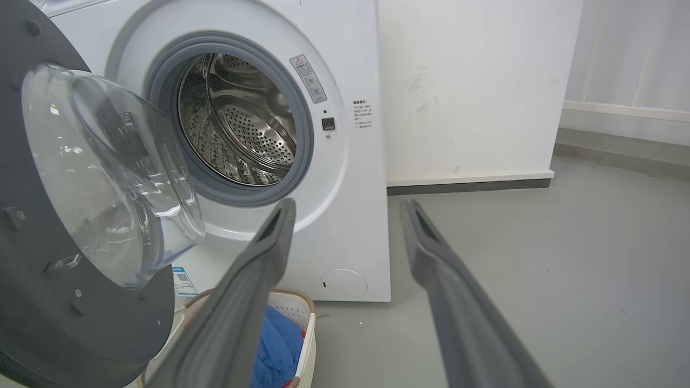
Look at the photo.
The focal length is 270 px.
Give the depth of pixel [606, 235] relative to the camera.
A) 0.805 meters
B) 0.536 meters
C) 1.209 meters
A)
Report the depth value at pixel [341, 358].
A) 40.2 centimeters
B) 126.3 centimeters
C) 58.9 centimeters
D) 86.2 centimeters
C)
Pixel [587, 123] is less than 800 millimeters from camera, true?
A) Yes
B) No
B)
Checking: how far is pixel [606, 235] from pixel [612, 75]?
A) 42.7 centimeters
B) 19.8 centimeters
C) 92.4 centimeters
C)
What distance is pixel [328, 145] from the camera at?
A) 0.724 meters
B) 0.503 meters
B)
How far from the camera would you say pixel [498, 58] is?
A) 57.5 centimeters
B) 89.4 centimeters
B)
